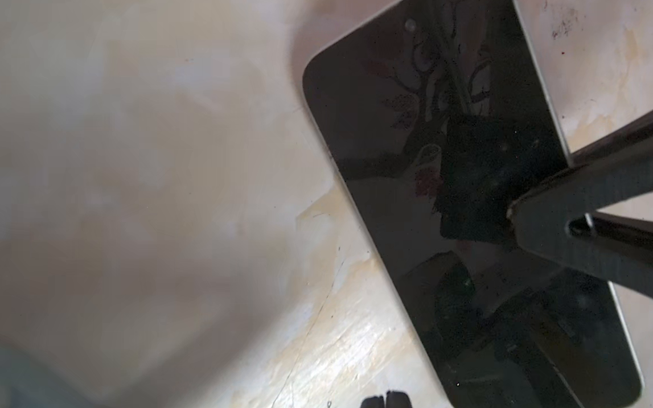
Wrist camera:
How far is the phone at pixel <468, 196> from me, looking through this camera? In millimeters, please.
Looks like 123 millimeters.
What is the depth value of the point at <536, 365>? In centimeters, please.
About 13.2 centimeters from the camera.
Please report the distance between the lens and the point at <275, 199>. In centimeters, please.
I'd estimate 13.3 centimeters.
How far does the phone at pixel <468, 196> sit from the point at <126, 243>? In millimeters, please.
Somewhere around 104 millimeters.
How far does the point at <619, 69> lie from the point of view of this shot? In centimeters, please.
Approximately 20.9 centimeters.
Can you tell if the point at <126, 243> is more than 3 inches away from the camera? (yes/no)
Yes.
